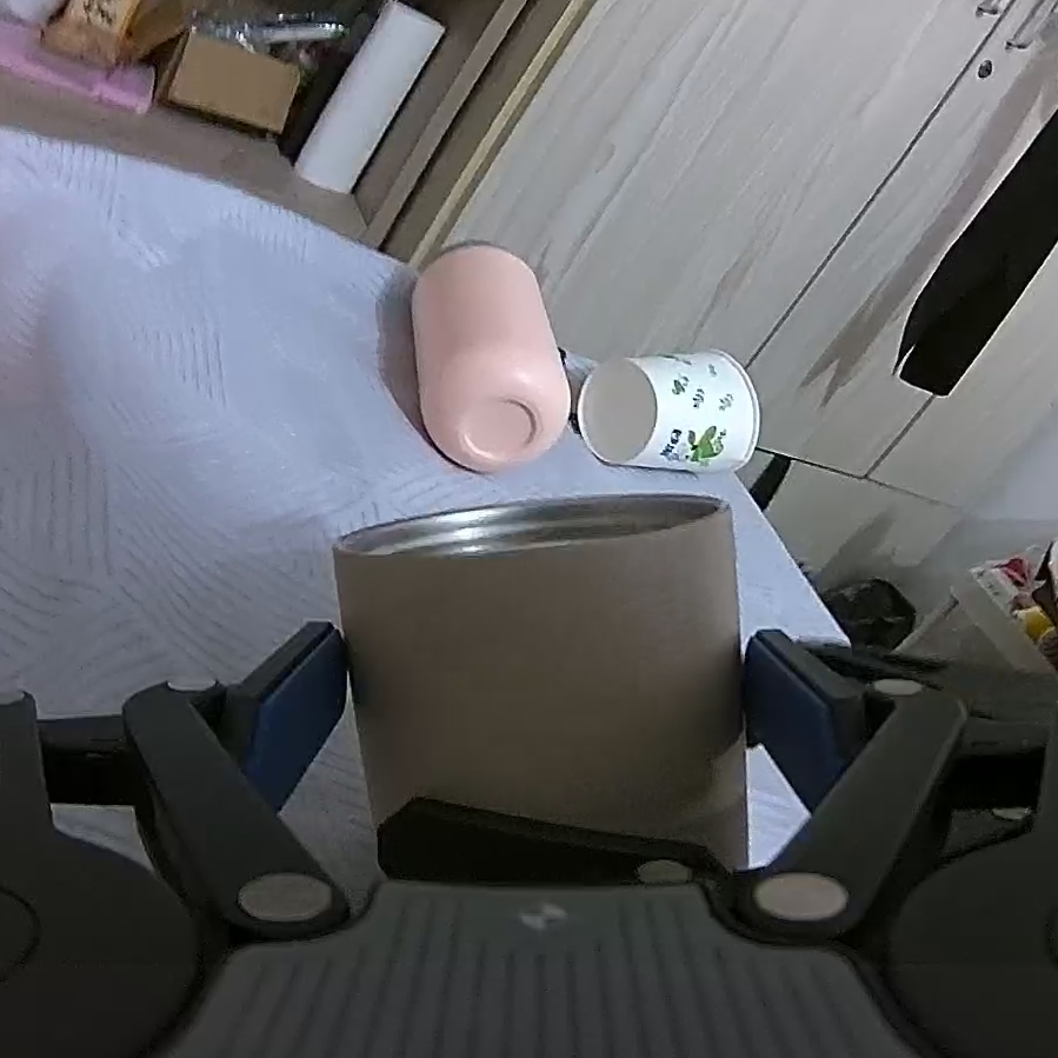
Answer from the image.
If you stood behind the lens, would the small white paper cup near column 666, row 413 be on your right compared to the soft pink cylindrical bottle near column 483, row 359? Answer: Yes.
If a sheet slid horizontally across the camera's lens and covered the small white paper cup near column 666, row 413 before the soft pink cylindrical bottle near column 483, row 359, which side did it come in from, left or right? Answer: Right.
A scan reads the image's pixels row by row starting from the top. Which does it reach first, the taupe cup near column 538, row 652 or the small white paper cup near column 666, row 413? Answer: The small white paper cup.
